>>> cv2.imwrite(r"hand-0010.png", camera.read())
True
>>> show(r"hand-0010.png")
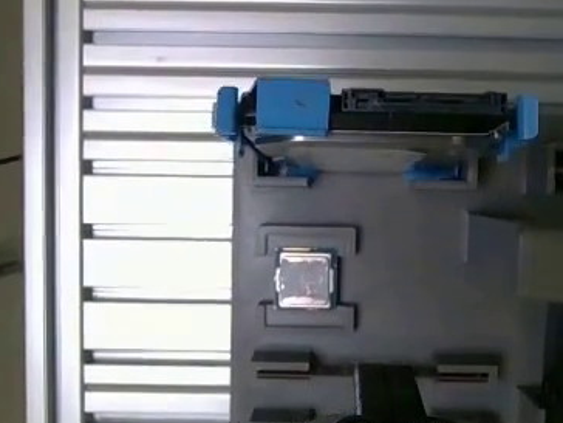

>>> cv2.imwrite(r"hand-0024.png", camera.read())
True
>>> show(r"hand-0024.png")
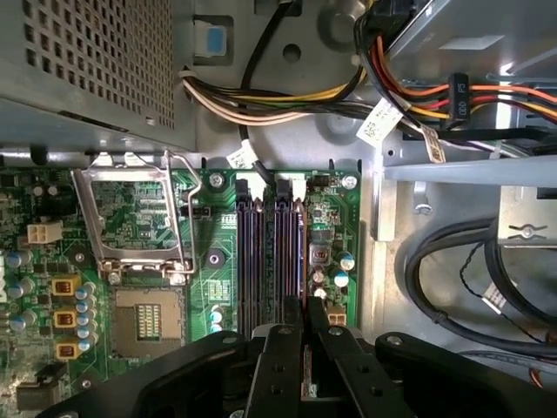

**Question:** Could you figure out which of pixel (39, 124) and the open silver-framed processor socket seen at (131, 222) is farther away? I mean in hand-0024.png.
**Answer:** the open silver-framed processor socket seen at (131, 222)

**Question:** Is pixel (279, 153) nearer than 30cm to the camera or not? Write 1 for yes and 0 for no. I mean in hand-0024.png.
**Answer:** 1

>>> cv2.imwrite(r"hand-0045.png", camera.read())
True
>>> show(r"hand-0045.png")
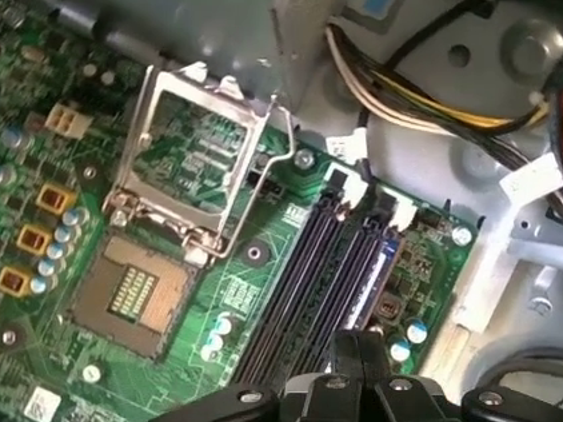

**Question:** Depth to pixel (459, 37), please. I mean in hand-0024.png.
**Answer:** around 12.1cm

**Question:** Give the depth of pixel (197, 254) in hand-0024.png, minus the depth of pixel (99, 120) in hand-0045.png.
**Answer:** -2.9cm

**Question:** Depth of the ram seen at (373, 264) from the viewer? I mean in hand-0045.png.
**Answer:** around 20.9cm

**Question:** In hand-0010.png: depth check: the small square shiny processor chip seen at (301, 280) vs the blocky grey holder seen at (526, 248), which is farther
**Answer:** the small square shiny processor chip

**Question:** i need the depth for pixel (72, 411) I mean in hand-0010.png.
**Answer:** around 39.5cm

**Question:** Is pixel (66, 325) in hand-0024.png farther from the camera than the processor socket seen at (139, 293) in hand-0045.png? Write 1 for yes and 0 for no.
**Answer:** 0

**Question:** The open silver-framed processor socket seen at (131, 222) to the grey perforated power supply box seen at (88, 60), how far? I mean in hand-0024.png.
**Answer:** around 12.0cm

